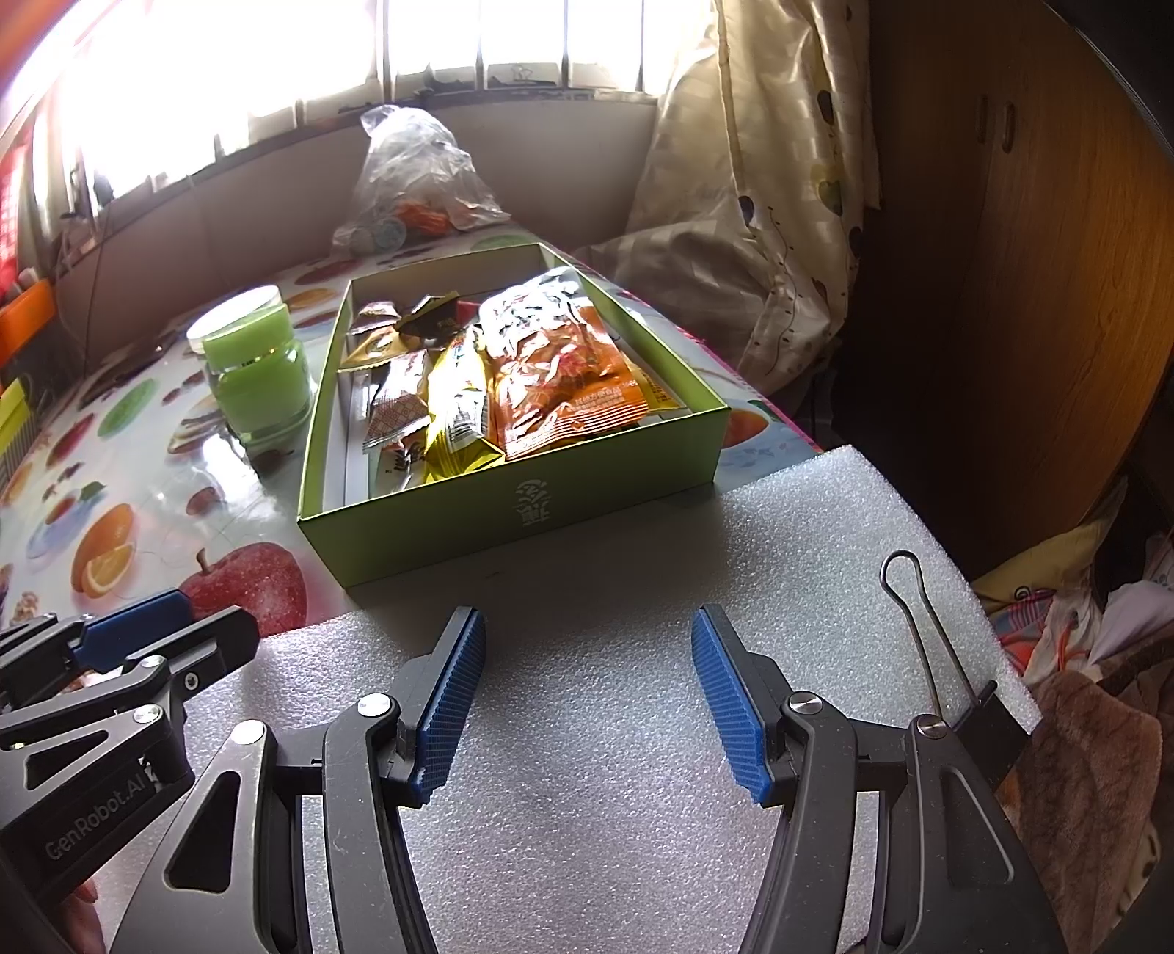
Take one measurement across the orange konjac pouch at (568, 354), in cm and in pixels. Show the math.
Real size ≈ 5.1 cm
Edges: (495, 377), (612, 341)
Size in pixels = √((612 - 495)² + (377 - 341)²) = 122 px
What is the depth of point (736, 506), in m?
0.16
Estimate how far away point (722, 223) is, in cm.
54.9
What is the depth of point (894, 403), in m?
0.67
